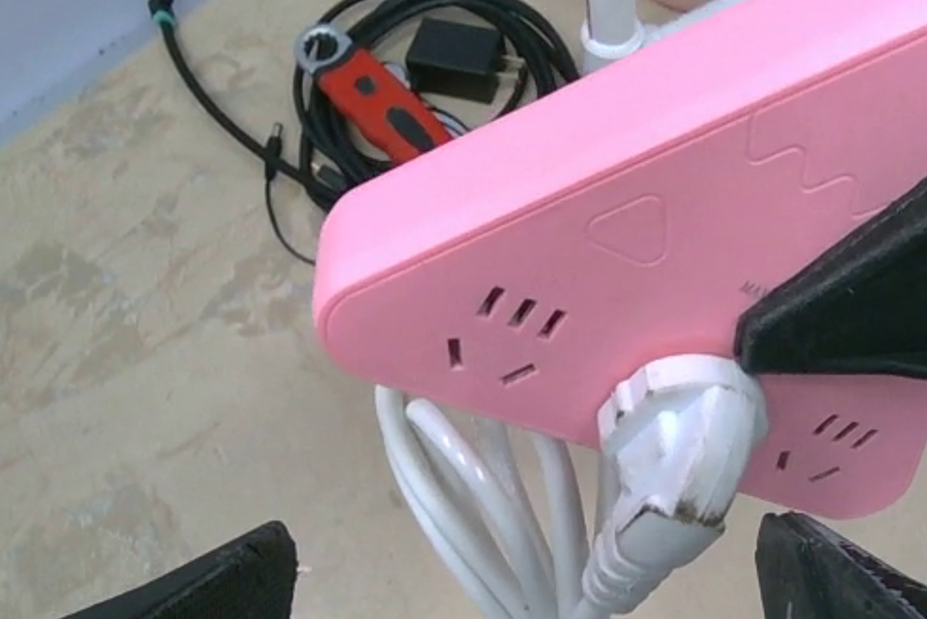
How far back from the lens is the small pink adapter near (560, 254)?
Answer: Approx. 137 mm.
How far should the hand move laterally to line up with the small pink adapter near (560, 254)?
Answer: Right: 5 mm.
